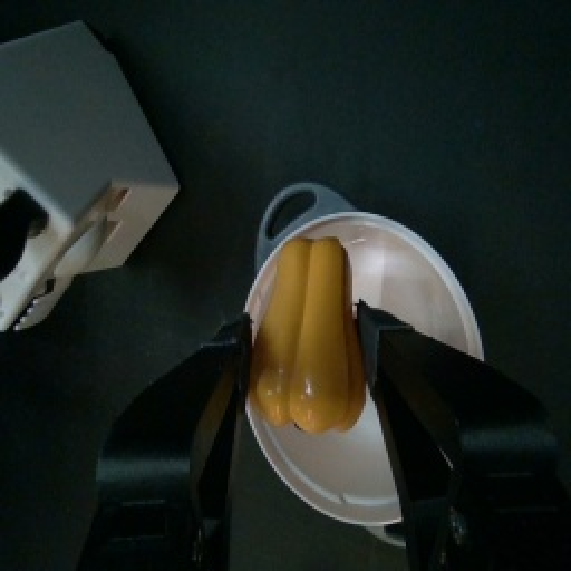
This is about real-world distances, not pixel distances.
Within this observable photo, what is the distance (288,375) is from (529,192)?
0.14m

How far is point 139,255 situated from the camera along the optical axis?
262mm

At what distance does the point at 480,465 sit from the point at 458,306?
83 mm

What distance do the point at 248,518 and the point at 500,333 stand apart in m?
0.19

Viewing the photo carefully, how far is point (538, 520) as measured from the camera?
0.07 m

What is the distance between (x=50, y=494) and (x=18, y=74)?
29.0 centimetres

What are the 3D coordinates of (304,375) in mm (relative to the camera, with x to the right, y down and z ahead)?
(6, 23, 118)

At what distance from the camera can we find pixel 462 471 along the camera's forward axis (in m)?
0.07

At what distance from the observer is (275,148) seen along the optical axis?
21.7cm

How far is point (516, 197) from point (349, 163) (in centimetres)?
8.7

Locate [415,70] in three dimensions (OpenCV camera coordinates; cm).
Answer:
(6.9, -8.5, 18.6)

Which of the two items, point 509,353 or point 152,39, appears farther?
point 152,39

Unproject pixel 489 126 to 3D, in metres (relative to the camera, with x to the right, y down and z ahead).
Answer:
(0.103, -0.060, 0.176)

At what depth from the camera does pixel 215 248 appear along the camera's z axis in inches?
9.39

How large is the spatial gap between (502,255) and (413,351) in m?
0.11

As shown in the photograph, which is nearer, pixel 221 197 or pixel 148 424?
pixel 148 424

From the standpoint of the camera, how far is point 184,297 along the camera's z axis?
25.2 cm

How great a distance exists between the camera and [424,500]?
0.331 ft

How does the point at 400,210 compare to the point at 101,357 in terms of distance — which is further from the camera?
the point at 101,357

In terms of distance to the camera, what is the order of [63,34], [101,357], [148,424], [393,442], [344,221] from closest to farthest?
[148,424] → [393,442] → [344,221] → [63,34] → [101,357]

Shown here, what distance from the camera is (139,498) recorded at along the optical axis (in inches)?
2.75

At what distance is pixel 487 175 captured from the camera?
0.18 metres

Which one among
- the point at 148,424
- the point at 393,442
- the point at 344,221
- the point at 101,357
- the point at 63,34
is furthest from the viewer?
the point at 101,357
